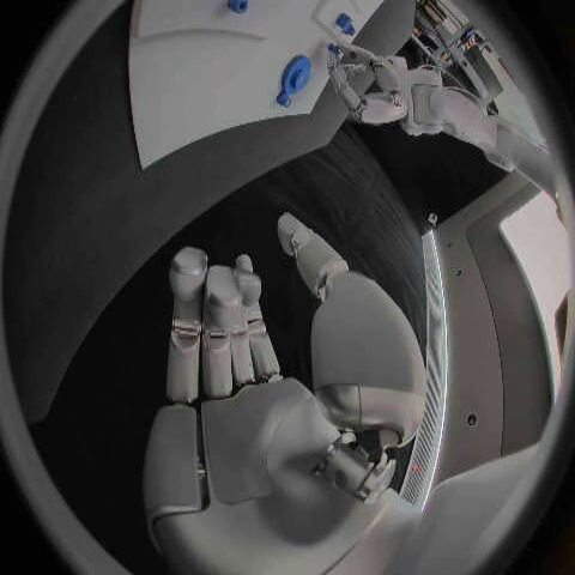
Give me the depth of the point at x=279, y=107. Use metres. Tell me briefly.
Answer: The range from the camera to the point at x=279, y=107 is 0.235 m.
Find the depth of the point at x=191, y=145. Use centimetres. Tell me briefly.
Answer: Looking through the camera, the point at x=191, y=145 is about 16.5 cm away.
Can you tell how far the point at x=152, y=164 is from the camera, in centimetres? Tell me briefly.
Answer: The point at x=152, y=164 is at a depth of 13.5 cm.
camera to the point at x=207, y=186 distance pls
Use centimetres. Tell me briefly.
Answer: The distance from the camera to the point at x=207, y=186 is 26.6 cm.
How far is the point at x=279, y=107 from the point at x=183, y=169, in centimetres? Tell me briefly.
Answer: The real-world distance between the point at x=279, y=107 and the point at x=183, y=169 is approximately 20.1 cm.
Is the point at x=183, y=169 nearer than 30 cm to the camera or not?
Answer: yes
